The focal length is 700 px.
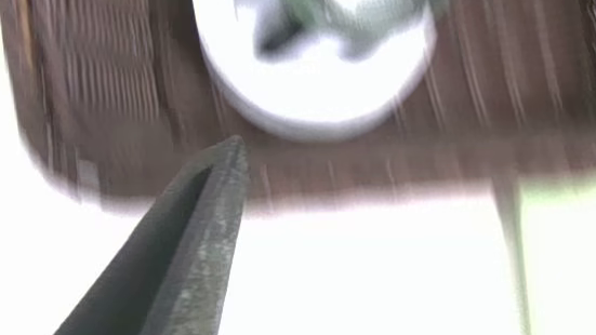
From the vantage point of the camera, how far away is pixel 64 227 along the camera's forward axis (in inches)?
13.54

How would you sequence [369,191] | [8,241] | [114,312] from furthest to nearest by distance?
1. [8,241]
2. [369,191]
3. [114,312]

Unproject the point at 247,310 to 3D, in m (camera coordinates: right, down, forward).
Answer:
(-0.023, 0.069, 0.342)

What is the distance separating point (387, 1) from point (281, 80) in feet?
0.19

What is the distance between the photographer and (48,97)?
0.25 meters

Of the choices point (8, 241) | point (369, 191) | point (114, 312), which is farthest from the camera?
point (8, 241)

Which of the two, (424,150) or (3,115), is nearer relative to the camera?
(424,150)

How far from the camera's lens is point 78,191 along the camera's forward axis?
0.25 meters

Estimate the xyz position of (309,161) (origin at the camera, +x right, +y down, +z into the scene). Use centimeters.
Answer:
(0.6, -0.2, 26.0)

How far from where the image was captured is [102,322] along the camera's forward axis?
0.09 meters

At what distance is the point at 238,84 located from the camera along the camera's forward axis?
0.31m

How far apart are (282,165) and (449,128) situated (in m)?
0.13

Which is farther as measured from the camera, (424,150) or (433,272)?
(433,272)

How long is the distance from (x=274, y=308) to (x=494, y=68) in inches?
6.69

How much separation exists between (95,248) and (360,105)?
5.50 inches

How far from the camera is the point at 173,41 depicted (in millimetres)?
350

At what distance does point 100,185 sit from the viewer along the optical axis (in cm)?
24.7

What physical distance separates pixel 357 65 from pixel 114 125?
4.14 inches

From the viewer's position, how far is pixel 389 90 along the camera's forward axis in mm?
318

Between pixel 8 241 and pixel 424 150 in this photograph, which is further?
pixel 8 241

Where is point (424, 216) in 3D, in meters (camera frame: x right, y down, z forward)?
(0.066, 0.025, 0.356)

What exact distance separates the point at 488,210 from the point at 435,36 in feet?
0.32

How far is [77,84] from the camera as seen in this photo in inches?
10.55
